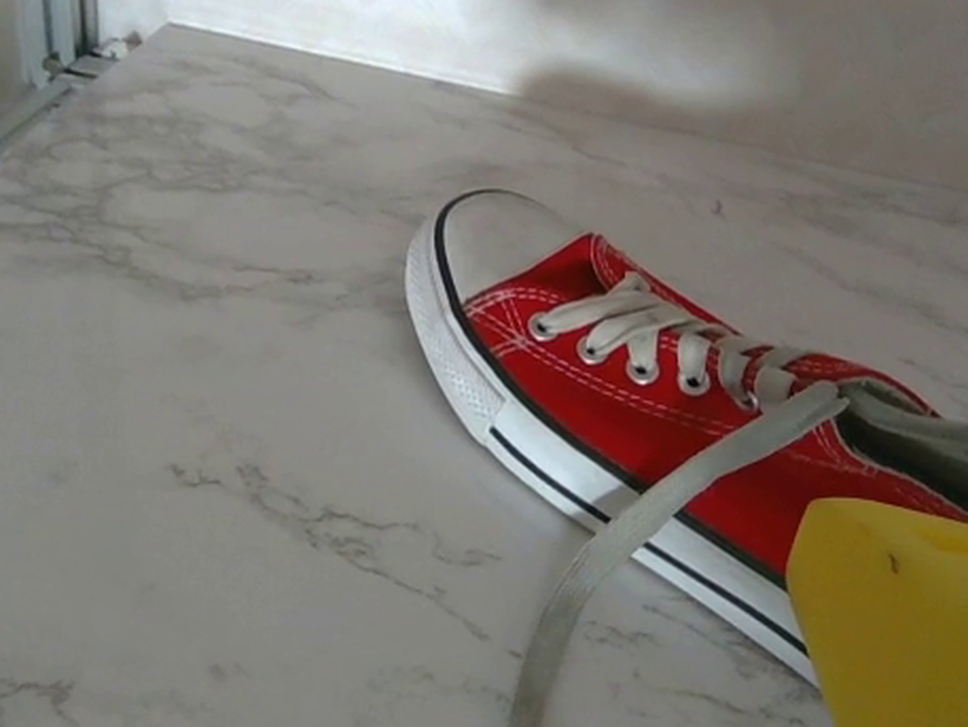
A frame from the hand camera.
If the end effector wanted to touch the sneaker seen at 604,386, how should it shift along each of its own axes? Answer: right 69 mm, down 78 mm and forward 135 mm
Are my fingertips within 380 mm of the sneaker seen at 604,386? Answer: yes
